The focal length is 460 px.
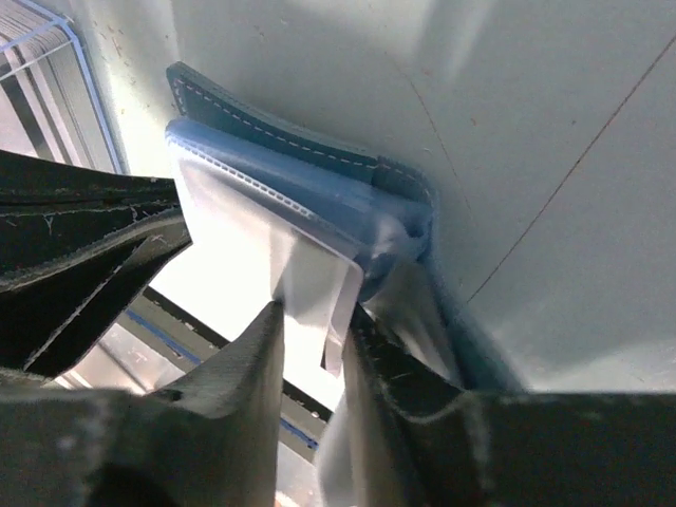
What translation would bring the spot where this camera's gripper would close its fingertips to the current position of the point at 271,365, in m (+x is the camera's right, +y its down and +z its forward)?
(-0.007, 0.009, -0.041)

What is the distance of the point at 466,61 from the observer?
0.282 feet

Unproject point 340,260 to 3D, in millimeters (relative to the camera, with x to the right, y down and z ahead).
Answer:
(0, 2, 105)

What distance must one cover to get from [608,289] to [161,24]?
0.428ft

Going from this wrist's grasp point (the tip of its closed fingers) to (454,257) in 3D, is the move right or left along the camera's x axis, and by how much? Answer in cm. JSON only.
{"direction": "right", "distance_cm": 4.0}

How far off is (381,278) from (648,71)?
0.067m

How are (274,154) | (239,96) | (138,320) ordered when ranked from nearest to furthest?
(274,154), (239,96), (138,320)

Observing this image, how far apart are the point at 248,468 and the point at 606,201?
8.4 centimetres

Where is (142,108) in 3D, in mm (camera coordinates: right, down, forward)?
(-67, -50, 152)

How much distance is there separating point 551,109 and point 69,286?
12.7 centimetres

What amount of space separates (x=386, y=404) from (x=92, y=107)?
160mm

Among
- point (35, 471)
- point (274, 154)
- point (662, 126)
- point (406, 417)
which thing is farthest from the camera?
point (274, 154)

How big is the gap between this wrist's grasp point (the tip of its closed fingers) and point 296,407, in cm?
17.8

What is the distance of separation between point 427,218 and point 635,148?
0.043 m

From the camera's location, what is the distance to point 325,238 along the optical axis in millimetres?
103

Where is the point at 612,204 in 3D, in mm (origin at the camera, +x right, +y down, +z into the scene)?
(54, -10, 91)

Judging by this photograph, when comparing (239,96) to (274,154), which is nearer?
(274,154)

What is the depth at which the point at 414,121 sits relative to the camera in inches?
3.98

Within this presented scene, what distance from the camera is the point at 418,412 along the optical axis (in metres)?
0.063

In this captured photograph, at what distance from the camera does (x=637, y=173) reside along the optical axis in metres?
0.085

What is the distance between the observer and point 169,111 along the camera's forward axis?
14.6 centimetres

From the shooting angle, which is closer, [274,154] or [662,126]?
[662,126]

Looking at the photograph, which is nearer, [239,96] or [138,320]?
[239,96]

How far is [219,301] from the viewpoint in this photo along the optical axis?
9.67 inches

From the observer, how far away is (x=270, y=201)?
0.330ft

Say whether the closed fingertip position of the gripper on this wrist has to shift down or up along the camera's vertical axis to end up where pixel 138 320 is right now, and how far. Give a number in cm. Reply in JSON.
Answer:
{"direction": "down", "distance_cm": 3.7}

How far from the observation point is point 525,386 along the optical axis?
5.89 inches
